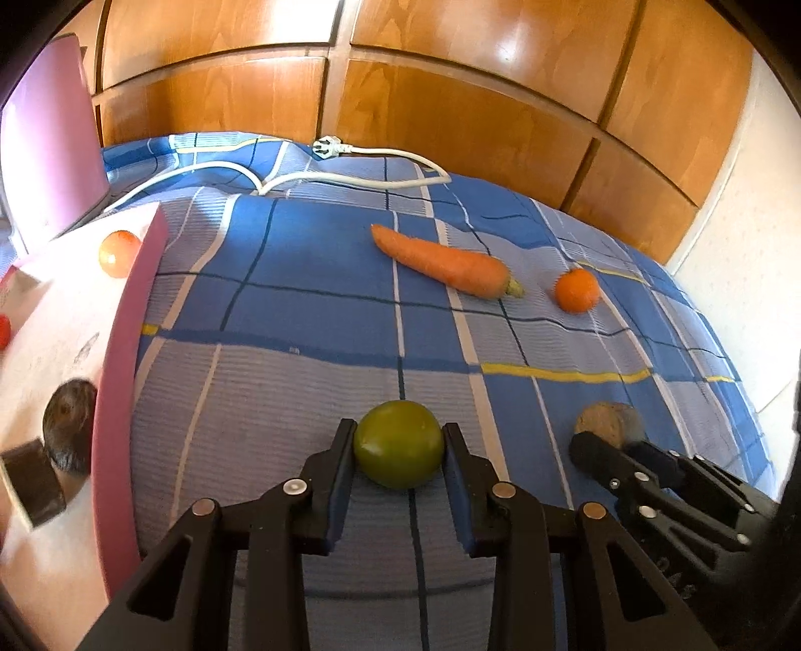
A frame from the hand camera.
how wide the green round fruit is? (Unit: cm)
3.1
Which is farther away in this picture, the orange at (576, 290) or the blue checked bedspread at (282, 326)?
orange
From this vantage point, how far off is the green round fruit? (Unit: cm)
9.9
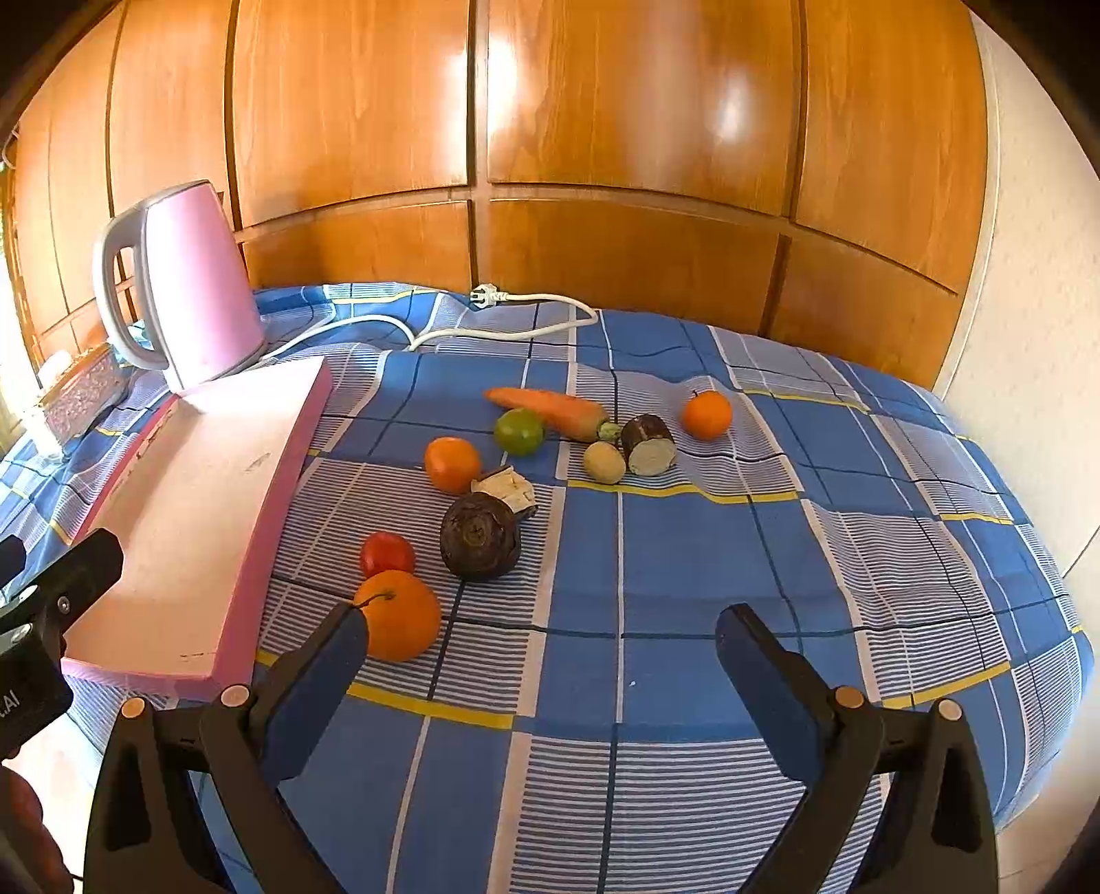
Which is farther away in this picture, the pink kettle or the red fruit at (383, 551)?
pink kettle
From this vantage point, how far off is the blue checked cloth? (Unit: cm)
14.7
